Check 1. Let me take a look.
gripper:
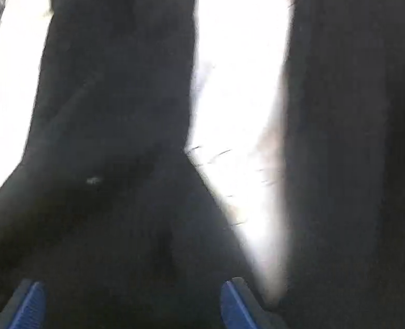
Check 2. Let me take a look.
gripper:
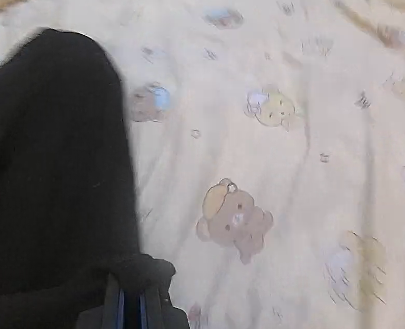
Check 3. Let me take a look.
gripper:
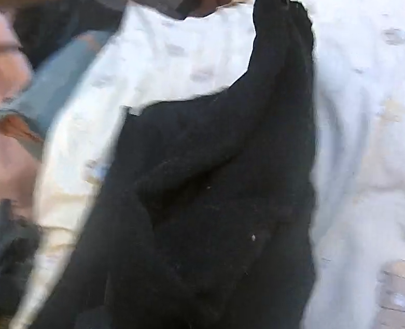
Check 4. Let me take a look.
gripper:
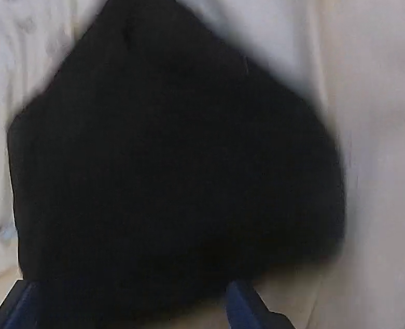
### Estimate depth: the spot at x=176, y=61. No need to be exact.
I'd say 199 millimetres.

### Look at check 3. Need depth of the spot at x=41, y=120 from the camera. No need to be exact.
585 millimetres.

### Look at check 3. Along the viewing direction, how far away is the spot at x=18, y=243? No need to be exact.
Its depth is about 481 millimetres.

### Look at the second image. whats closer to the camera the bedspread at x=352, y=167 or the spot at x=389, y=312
The spot at x=389, y=312 is nearer.

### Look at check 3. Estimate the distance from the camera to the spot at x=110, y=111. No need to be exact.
636 millimetres or so.

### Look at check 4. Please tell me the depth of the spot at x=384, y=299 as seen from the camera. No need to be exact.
Estimated at 119 millimetres.

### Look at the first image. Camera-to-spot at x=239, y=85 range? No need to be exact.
Depth: 230 millimetres.

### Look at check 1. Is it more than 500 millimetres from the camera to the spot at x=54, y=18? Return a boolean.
false

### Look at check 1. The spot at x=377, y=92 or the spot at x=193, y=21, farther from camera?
The spot at x=193, y=21 lies farther out.

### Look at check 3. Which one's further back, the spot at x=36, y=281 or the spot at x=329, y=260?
The farther one is the spot at x=36, y=281.

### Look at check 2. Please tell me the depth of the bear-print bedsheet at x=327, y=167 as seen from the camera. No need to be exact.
It's roughly 276 millimetres from the lens.

